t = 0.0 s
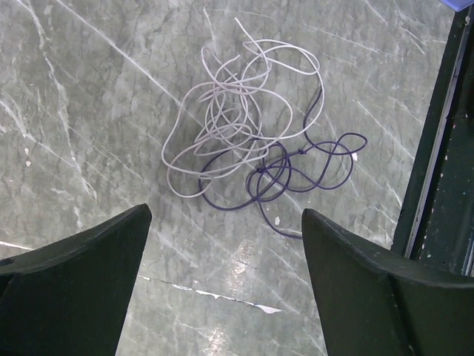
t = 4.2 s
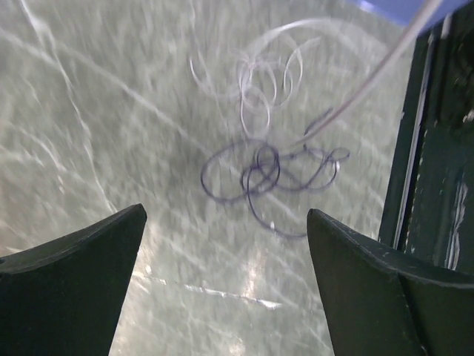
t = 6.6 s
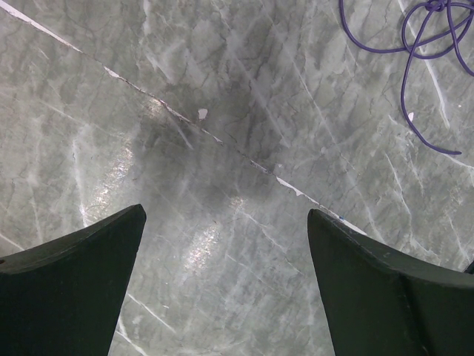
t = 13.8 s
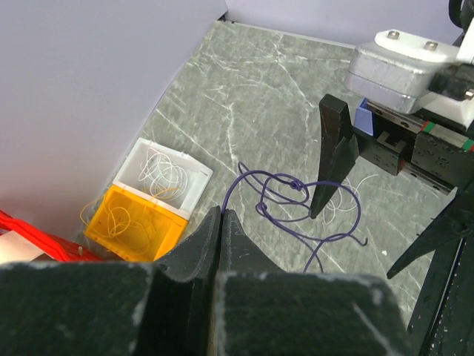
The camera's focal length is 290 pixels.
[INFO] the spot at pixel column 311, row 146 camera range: 25.0 in
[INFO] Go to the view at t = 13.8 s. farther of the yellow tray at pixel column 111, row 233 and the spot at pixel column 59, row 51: The yellow tray at pixel column 111, row 233
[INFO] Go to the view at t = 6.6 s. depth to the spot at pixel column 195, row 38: 6.6 in
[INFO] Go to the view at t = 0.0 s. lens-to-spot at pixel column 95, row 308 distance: 3.7 in
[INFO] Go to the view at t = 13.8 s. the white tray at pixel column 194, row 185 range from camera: 24.6 in
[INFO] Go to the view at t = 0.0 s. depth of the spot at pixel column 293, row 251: 11.4 in
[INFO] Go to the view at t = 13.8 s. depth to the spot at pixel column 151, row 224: 26.0 in
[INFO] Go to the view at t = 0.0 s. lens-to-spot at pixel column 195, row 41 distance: 10.6 in
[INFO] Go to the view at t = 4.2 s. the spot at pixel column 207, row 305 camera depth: 12.3 in
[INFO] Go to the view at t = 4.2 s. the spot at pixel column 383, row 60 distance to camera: 14.4 in
